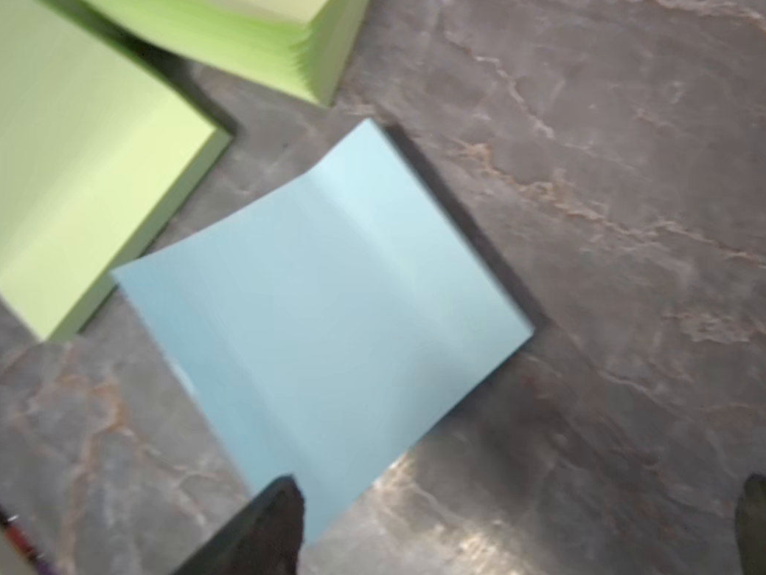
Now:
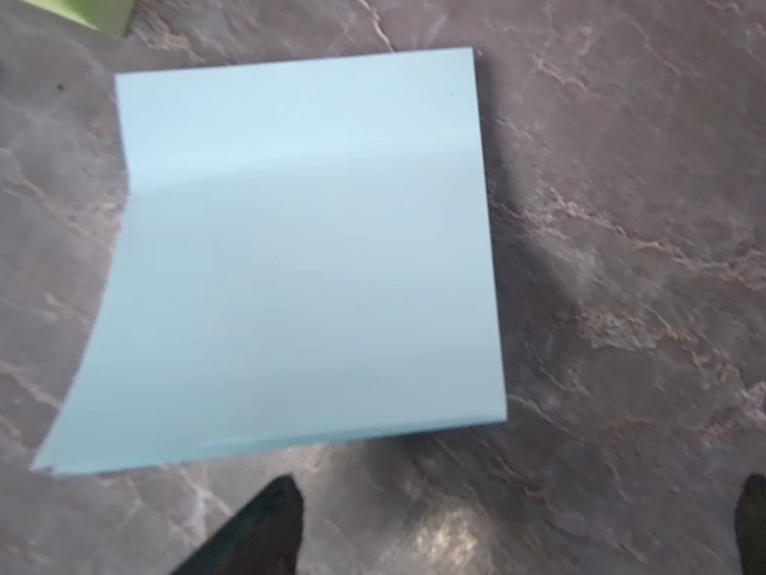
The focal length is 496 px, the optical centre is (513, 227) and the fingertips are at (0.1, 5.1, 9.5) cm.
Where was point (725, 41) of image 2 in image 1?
out of view
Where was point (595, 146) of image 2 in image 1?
[688, 175]
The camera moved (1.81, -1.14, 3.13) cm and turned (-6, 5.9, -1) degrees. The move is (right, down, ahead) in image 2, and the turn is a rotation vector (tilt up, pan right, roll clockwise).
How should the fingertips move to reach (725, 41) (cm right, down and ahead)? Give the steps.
In image 1: out of view, so can't triangulate
Depth by eye ≈ 12.8 cm
Right of the camera ≈ 5.5 cm
Down from the camera ≈ -4.4 cm
Offset = (right, down, depth) − fingertips = (5.5, -4.4, 12.8) − (0.1, 5.1, 9.5) = (5.4, -9.5, 3.3) cm
Between the fingers? no
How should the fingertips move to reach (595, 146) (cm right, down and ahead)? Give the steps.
In image 1: (688, 175)
Lens distortion: small
With the camera's turn undone = (688, 175) rotated by (6, -5.9, 1) degrees = (636, 127)
Shift in x = 636 − 595 = 41 px
Pixels from centre = 636 − 513 = 123 px
Depth = (focal length × move right − pixels from centre × move ahead) / shift = (496 × 1.81 − 123 × 3.13) / 41 = (897.76 − 384.99) / 41 = 512.77 / 41 = 12.5 cm
Right of the camera = (x − centre x) × depth / focal length = (595 − 513) × 12.5 / 496 = 2.1 cm
Down from the camera = (y − centre y) × depth / focal length = (146 − 227) × 12.5 / 496 = -2.0 cm
Offset = (right, down, depth) − fingertips = (2.1, -2.0, 12.5) − (0.1, 5.1, 9.5) = (2.0, -7.1, 3.0) cm
Between the fingers? no
